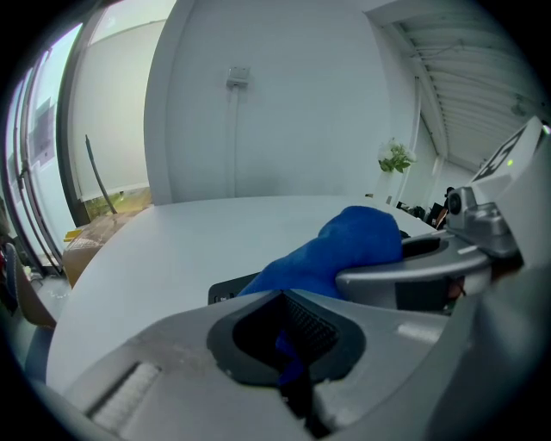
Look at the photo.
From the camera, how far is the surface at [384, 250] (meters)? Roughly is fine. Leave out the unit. 0.08
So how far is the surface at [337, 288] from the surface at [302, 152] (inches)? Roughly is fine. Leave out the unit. 26
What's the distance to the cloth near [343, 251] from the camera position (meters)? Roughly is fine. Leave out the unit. 0.11
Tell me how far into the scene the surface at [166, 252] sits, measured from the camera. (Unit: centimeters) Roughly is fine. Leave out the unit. 18
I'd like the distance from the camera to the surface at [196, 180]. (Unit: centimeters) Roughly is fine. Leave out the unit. 47
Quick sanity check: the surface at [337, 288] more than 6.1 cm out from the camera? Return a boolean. true
